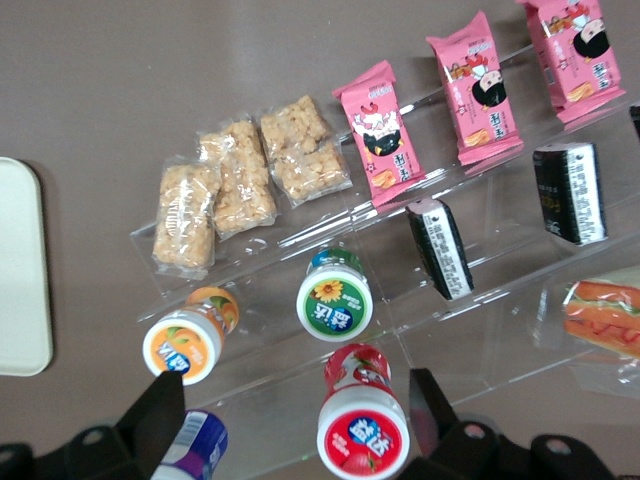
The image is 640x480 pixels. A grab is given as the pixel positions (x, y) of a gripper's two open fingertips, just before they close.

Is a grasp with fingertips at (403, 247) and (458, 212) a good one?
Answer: Yes

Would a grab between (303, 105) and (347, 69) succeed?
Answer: No

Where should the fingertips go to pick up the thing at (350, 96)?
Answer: [[388, 219], [444, 180]]

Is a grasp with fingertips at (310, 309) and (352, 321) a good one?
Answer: No

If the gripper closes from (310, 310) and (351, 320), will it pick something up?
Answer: No

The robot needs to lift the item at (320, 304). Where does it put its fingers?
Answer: [[288, 292], [382, 296]]

